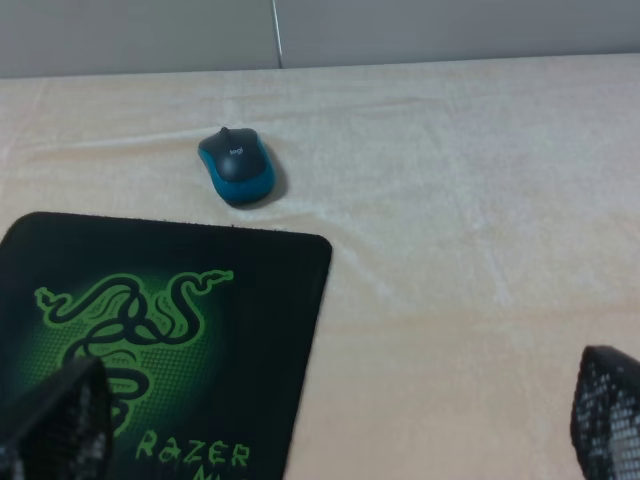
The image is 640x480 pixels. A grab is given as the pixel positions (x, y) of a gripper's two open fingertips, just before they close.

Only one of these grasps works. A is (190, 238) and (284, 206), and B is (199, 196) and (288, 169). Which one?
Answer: B

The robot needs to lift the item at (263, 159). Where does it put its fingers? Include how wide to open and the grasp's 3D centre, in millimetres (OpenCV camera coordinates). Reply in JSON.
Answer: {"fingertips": [[197, 183], [277, 157]], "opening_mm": 76, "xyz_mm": [-72, -67, 541]}

